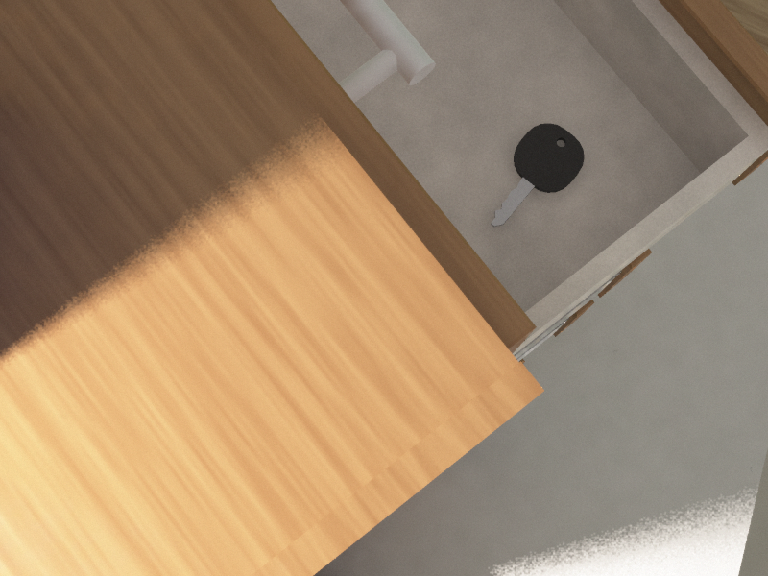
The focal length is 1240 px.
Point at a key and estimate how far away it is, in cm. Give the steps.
Pixel: (541, 165)
Opposite edges: (493, 224), (569, 132)
Apparent size = √((569 − 493)² + (224 − 132)²) = 119 px
Real size ≈ 5.2 cm
Depth = focal length × real size / apparent size = 1240 × 5.2 / 119 = 54.2 cm
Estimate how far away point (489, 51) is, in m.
0.535
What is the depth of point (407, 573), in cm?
78.1
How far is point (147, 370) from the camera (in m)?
0.330
